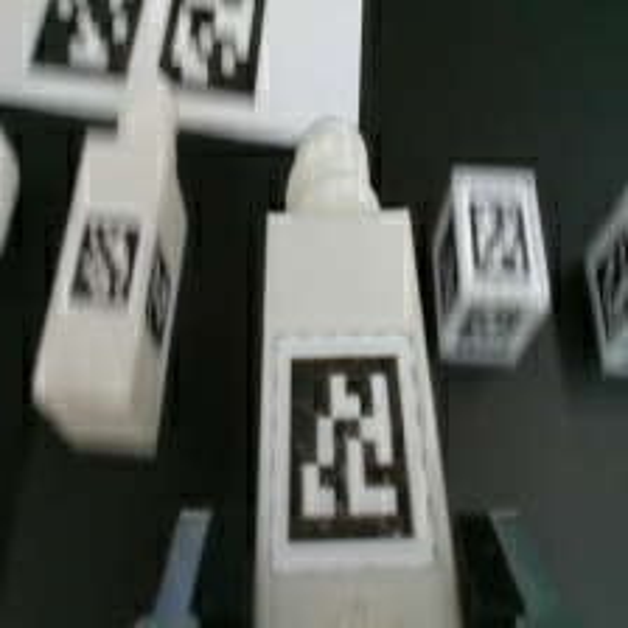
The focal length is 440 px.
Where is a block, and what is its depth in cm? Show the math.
Location: (492, 281)
Opposite edges: (433, 266), (545, 266)
Apparent span = 545 - 433 = 112 px
Actual span ≈ 4.1 cm
Depth = focal length · actual span / apparent span = 440 · 4.1 / 112 = 16.1 cm
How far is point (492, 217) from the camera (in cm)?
16.4
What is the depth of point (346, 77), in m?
0.218
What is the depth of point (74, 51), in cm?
21.5
